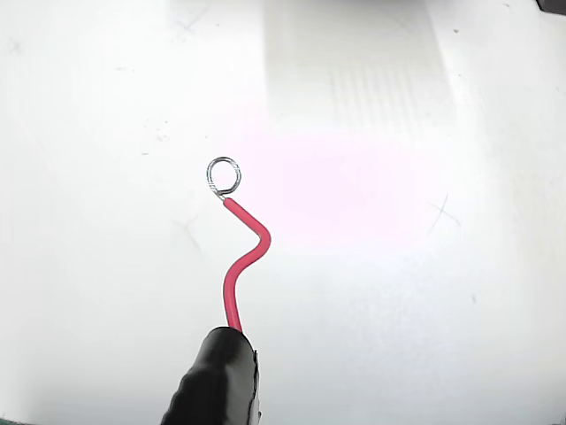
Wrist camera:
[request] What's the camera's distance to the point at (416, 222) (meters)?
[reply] approx. 0.253 m
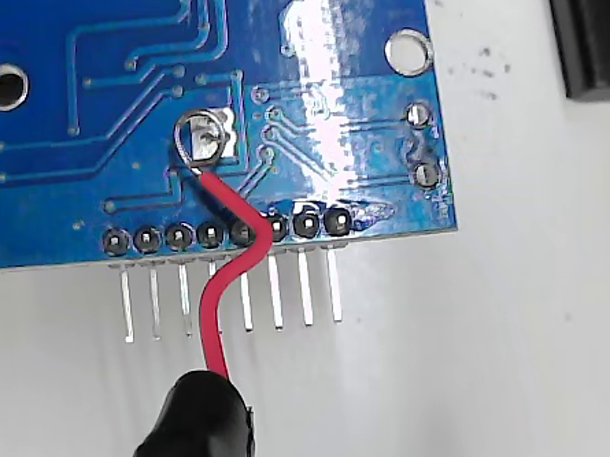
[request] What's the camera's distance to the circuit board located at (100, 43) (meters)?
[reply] approx. 0.154 m
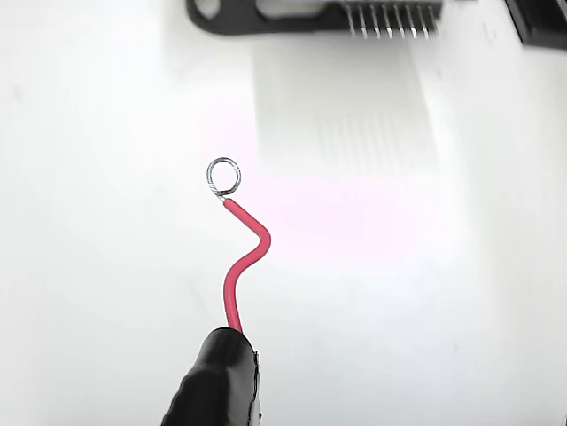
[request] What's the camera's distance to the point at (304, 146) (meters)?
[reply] approx. 0.300 m
